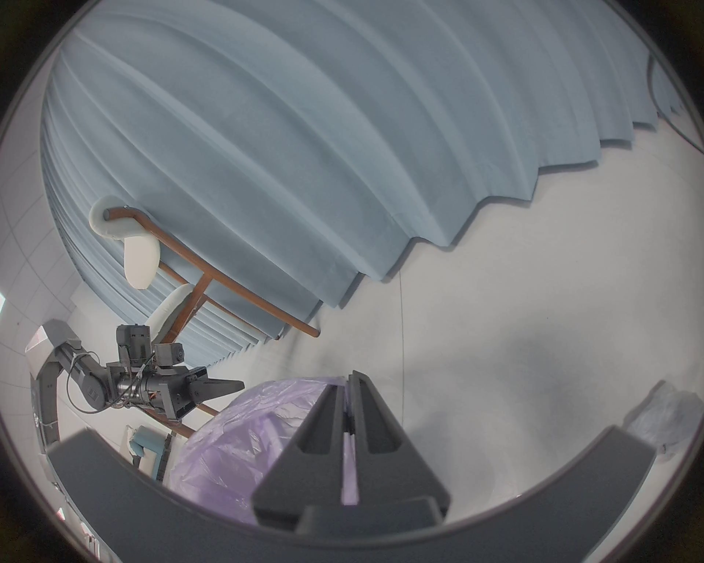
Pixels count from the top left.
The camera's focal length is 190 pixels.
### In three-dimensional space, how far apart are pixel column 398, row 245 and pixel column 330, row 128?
It comes to 305 millimeters.

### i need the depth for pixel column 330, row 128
Roughly 295 millimeters from the viewpoint.

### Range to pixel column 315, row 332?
Around 599 millimeters.

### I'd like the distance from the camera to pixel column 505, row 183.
That's 295 millimeters.

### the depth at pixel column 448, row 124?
Depth: 265 millimeters.

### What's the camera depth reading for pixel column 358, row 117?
About 230 millimeters from the camera.

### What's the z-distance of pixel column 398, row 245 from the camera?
464 millimeters, roughly.

